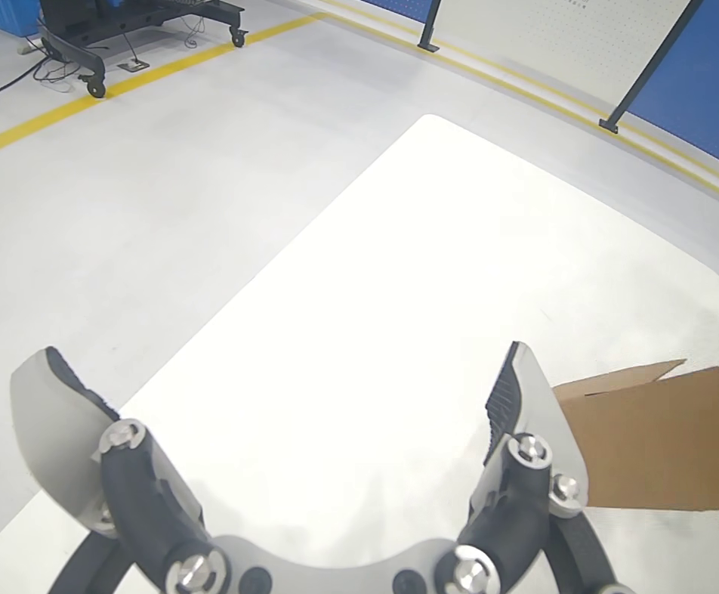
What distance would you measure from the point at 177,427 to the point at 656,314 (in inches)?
23.71

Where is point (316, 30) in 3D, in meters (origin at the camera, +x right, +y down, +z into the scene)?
(-0.300, -1.869, 2.627)

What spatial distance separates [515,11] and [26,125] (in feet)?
9.327

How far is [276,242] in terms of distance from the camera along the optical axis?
4.138ft

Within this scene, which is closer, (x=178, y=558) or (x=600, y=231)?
(x=178, y=558)

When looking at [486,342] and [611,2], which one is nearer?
[486,342]

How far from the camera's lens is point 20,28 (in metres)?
1.740

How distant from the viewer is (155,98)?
5.439 feet

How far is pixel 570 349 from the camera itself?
41.8 centimetres

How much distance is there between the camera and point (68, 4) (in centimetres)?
148.6

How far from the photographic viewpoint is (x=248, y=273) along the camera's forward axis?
1155mm

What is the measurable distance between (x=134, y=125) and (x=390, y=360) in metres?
1.700

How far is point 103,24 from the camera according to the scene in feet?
5.500

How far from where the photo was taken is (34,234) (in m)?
1.049

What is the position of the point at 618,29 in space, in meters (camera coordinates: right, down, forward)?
(1.562, -1.612, 2.264)

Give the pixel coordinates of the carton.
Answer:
(672, 448)

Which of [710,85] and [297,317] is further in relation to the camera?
[710,85]

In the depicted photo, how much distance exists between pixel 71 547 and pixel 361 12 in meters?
3.598
